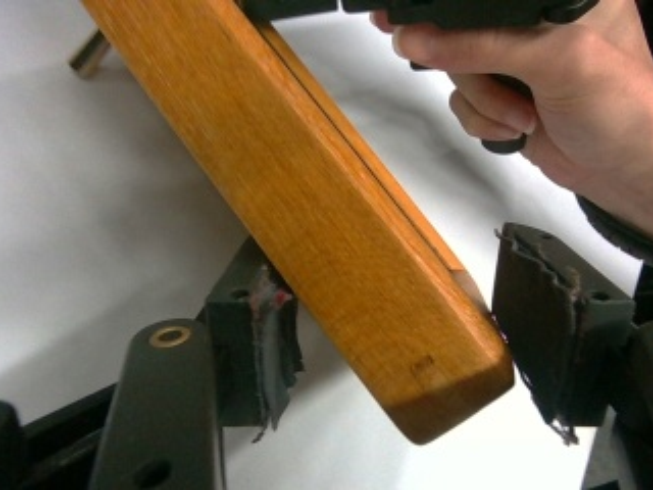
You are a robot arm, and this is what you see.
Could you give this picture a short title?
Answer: Wooden Bar Between Gripper Jaws
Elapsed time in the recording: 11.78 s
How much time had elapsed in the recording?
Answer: 11.78 s
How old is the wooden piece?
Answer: I can't tell its age from a photo.
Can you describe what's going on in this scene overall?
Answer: A long orange-brown wooden piece slants across a white surface, with its lower end between two dark gripper jaws that have ragged, worn pads. At the upper right, a hand holds a black device, and a small metal peg is visible at the upper left.
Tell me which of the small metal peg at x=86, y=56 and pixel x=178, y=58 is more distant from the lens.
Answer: small metal peg at x=86, y=56
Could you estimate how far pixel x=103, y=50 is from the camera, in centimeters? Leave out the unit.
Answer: 16
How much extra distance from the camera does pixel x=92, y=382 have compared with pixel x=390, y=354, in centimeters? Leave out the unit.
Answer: 4
